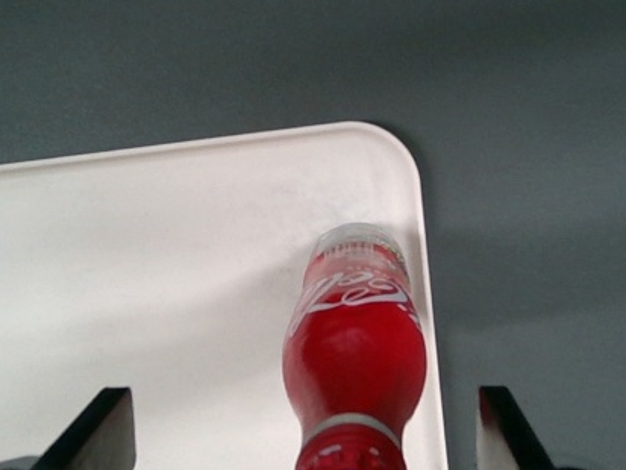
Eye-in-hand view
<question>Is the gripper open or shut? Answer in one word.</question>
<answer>Open</answer>
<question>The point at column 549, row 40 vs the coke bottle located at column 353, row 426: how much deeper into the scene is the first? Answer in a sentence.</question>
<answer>I'd say 129mm.</answer>
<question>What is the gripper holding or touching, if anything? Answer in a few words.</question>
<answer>Nothing that can be seen.</answer>
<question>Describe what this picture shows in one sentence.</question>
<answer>A red bottle with white lettering lies near the corner of a white tray on a dark grey surface, with the two fingers of a gripper at the bottom edge.</answer>
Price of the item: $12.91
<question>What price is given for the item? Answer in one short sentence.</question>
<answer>The price given is $12.91.</answer>
